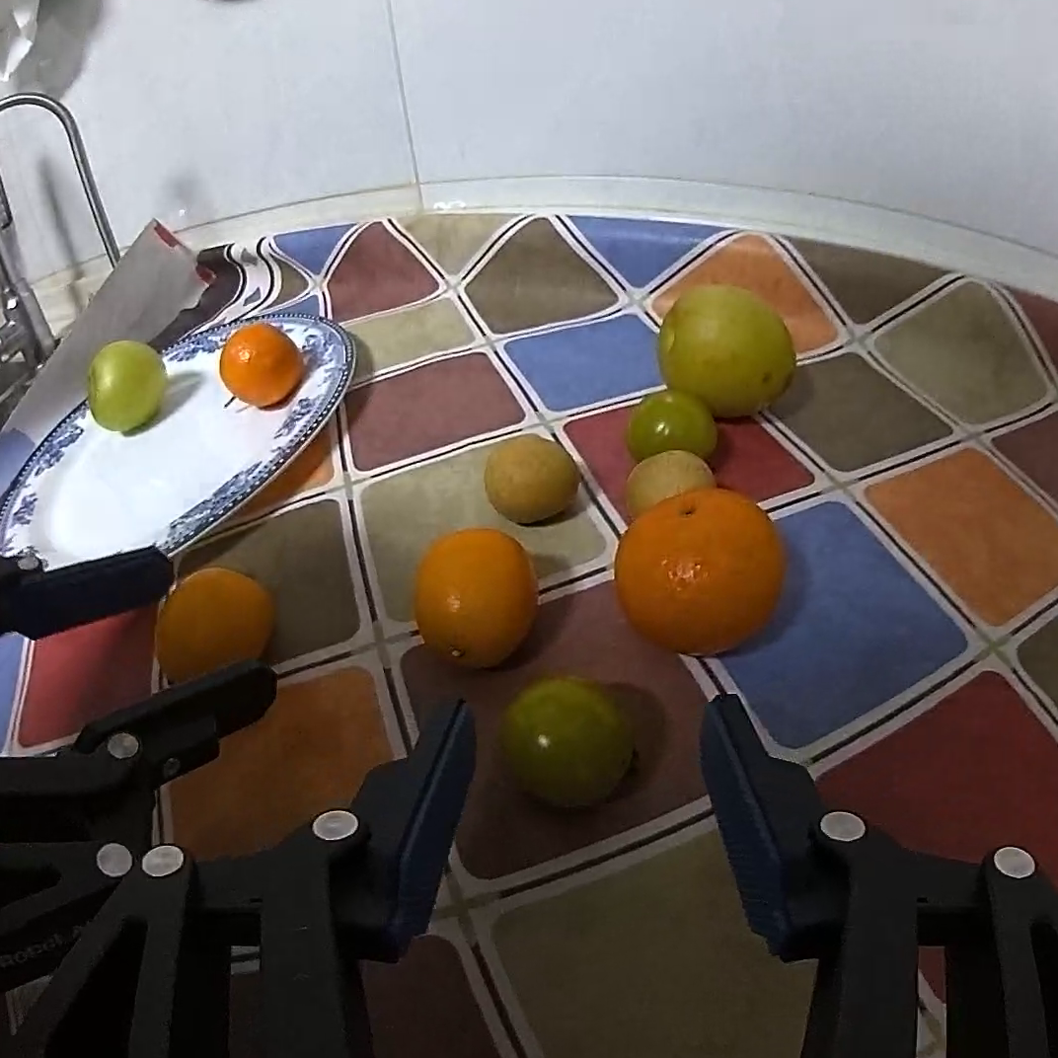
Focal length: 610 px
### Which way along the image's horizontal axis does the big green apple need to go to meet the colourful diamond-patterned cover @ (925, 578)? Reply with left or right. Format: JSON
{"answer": "right"}

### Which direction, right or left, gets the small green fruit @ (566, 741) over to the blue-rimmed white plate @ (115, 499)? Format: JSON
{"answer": "left"}

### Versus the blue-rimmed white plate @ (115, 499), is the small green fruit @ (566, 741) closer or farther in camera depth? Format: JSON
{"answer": "closer"}

